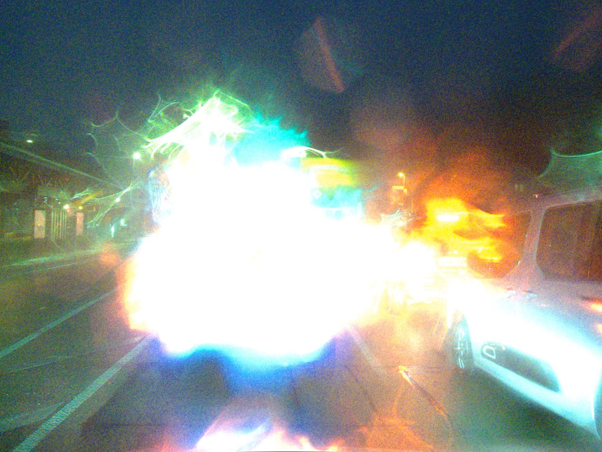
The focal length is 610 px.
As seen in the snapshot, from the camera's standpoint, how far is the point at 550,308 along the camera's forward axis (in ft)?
14.3

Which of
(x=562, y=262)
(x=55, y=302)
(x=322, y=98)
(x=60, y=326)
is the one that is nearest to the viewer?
(x=562, y=262)

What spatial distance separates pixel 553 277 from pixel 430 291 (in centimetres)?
547

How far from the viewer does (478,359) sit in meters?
5.91

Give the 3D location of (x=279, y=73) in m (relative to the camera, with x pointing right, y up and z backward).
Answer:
(-0.20, 1.32, -5.51)

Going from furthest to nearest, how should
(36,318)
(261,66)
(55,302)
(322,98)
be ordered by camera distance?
1. (322,98)
2. (55,302)
3. (36,318)
4. (261,66)

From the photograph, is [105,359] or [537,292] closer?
[537,292]

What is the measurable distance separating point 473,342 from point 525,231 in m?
1.43

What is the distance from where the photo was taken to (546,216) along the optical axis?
15.4ft

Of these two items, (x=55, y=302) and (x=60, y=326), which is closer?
(x=60, y=326)

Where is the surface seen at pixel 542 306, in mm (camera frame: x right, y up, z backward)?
(1765, -559, -4490)

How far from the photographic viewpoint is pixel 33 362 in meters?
6.55

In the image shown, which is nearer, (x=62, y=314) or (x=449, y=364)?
(x=449, y=364)

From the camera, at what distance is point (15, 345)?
747 cm

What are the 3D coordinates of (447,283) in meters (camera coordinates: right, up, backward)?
(2.36, -0.87, -9.83)

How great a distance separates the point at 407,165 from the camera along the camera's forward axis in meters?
47.6

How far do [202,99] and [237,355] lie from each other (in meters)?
18.8

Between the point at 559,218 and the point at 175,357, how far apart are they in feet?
11.3

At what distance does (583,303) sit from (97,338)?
620 centimetres

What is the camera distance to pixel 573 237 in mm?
4420

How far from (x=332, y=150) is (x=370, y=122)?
3740mm

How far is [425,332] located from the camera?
360 inches

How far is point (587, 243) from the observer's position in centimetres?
415
